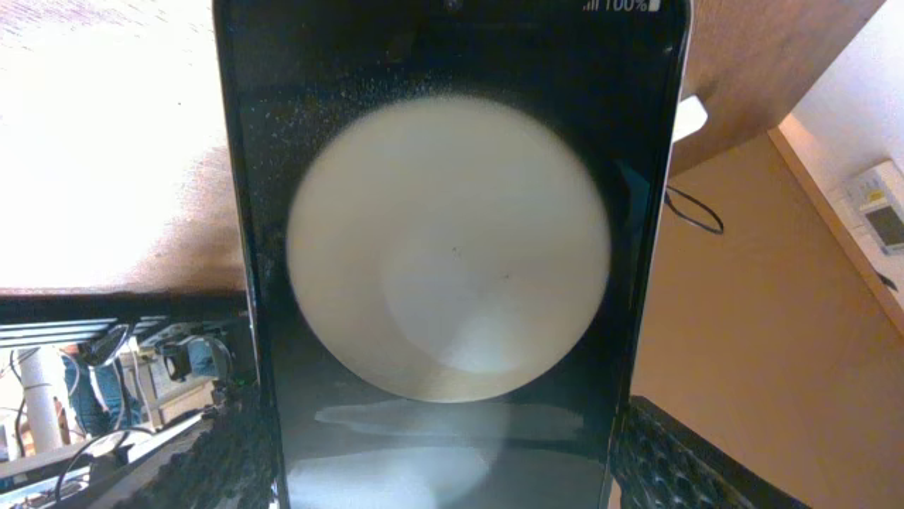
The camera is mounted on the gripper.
Does the phone at x=572, y=62 lie closer than 0.03m to the tips of the claw? True or false?
False.
